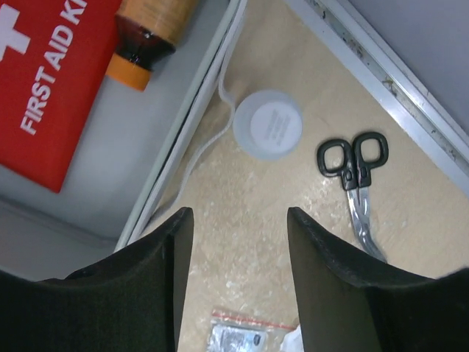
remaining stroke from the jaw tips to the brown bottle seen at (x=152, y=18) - 12.6 cm
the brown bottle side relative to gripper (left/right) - left
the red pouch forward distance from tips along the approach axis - 12.8 cm
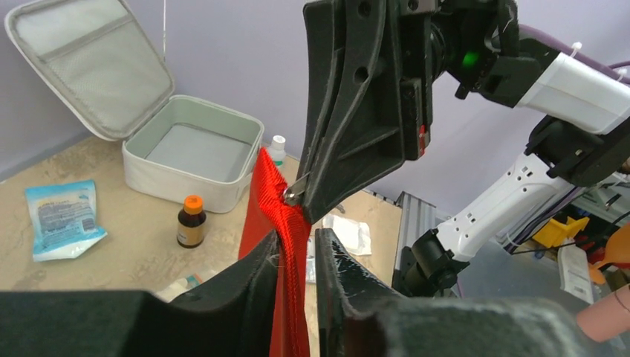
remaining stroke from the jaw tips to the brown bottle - 22.2 cm
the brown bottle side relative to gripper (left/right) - left
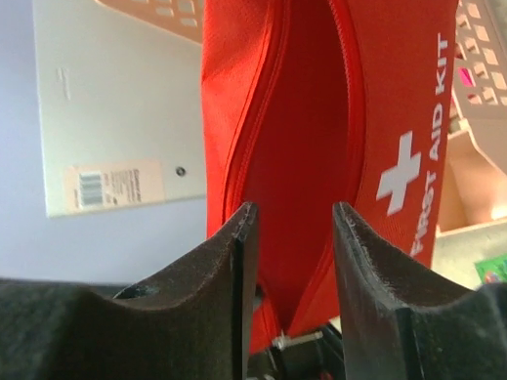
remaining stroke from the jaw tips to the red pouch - 5.5 cm
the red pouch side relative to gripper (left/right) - right
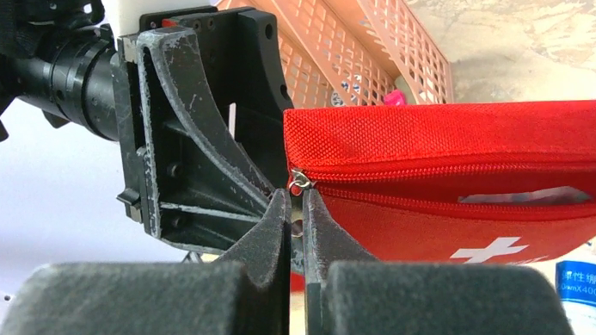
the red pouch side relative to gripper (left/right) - right
